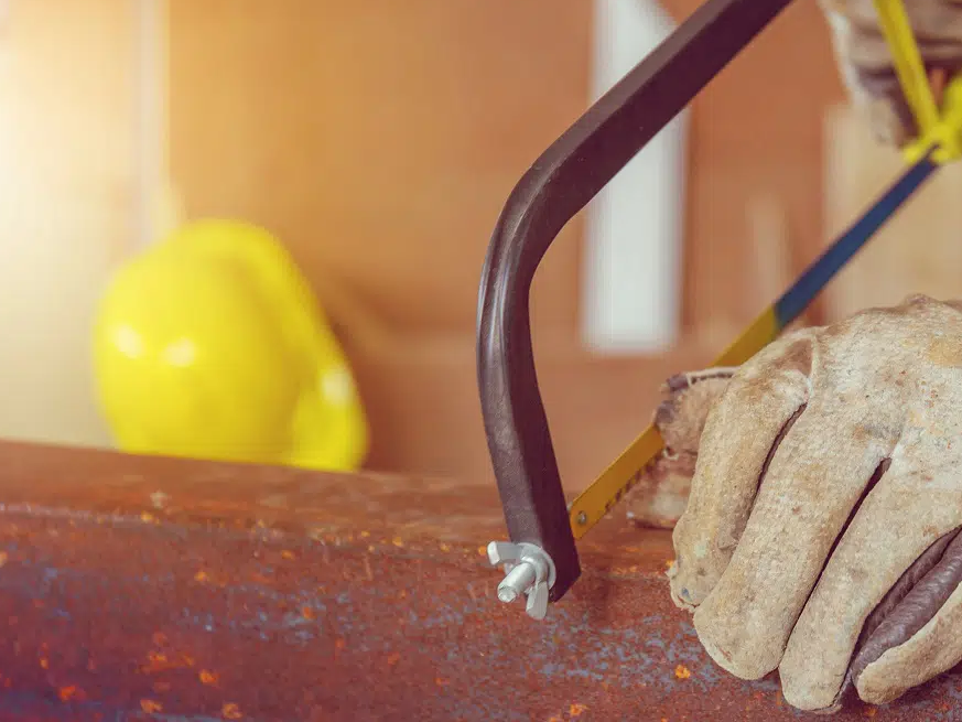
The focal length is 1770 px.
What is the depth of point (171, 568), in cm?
57.2
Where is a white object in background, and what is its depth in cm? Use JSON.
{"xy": [635, 192], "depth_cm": 147.2}
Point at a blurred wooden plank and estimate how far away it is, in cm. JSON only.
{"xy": [912, 233], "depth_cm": 137.5}
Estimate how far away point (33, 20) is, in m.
1.501
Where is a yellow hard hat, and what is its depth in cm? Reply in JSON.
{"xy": [224, 354], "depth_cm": 128.9}
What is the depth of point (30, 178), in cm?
149.9
